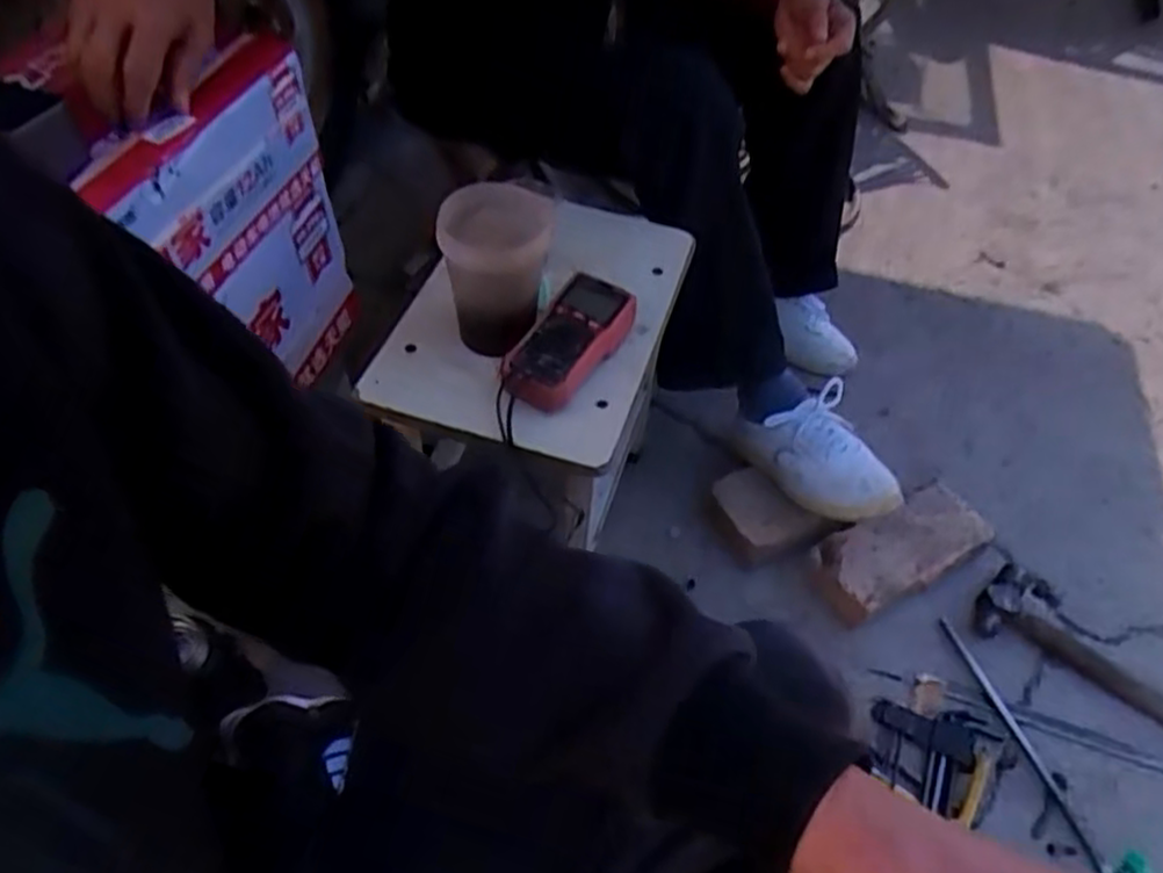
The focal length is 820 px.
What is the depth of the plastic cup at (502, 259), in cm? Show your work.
Endpoints: (497, 182), (497, 358)
Real size: about 15.6 cm
Size in the image = 358 - 182 = 176 px
Depth = focal length * real size / size in the image = 820 * 15.6 / 176 = 72.7 cm
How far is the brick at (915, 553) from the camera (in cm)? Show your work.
Endpoints: (824, 597), (976, 511)
Real size: about 22.2 cm
Size in the image = sqrt((976 - 824)^2 + (597 - 511)^2) = 175 px
Depth = focal length * real size / size in the image = 820 * 22.2 / 175 = 104.0 cm
